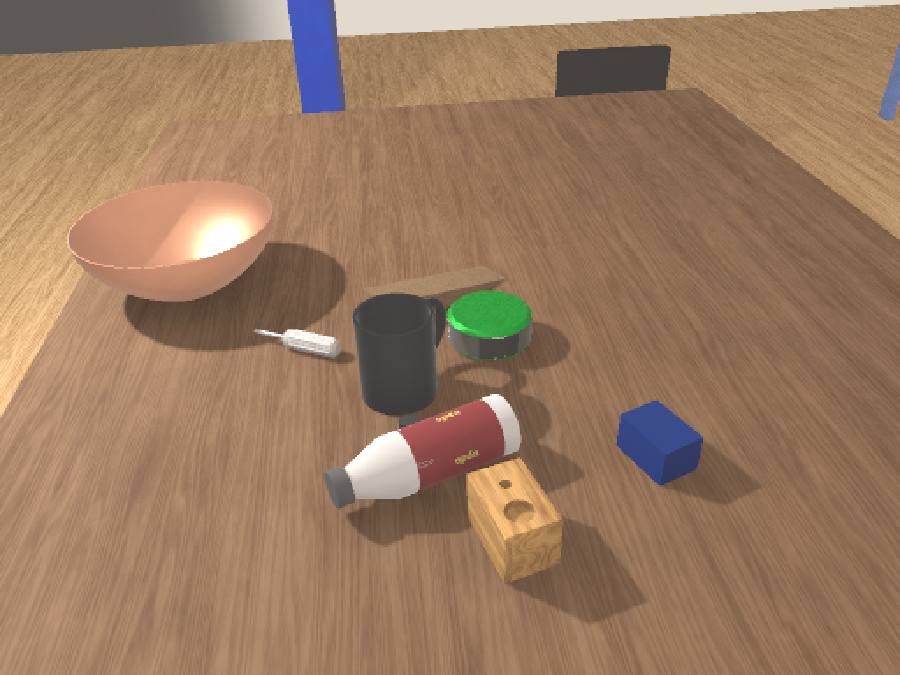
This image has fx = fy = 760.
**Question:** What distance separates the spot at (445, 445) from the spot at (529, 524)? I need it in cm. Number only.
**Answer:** 10

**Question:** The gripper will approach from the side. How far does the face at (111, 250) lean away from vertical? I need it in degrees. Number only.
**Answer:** 42

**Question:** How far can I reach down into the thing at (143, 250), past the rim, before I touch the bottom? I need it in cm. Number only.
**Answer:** 8

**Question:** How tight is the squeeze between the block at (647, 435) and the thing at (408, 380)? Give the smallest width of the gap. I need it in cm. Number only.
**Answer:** 17

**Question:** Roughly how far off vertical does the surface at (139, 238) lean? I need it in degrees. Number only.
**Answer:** 44

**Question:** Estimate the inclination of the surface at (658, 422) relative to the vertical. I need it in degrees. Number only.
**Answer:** 90

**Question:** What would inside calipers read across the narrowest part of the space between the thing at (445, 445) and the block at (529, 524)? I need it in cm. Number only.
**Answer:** 3

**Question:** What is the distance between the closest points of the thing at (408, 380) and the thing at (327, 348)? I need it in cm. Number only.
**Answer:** 5

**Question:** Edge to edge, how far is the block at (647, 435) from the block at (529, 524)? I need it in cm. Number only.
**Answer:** 11

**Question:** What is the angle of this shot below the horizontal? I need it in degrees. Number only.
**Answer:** 35

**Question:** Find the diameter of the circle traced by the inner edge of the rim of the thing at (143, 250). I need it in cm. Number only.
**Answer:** 22

